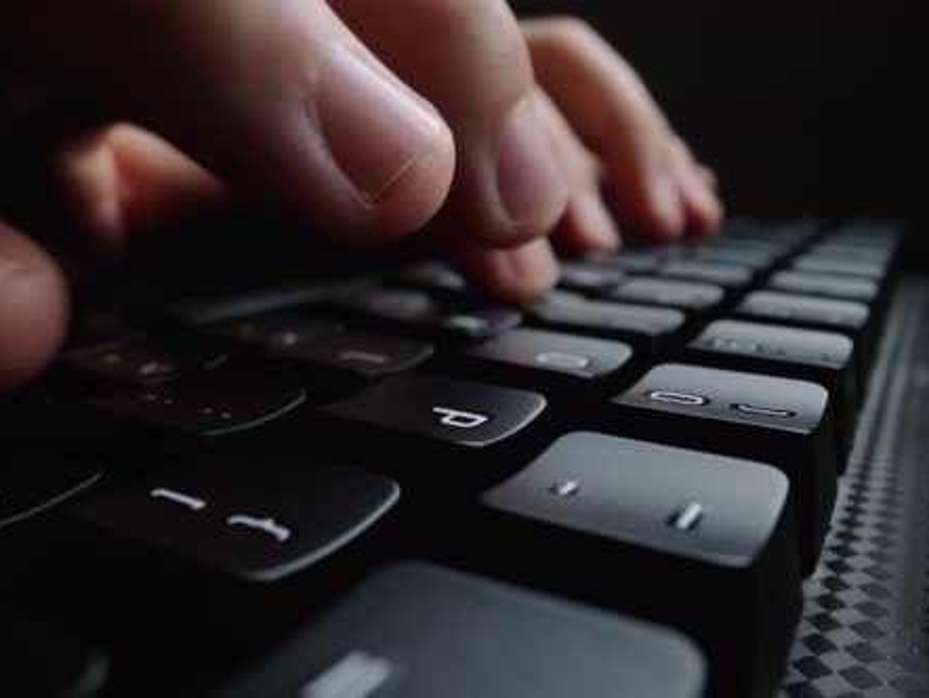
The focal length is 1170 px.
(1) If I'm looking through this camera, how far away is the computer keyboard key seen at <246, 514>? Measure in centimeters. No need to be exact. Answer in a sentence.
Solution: The distance from the camera to the computer keyboard key seen at <246, 514> is 6 centimeters.
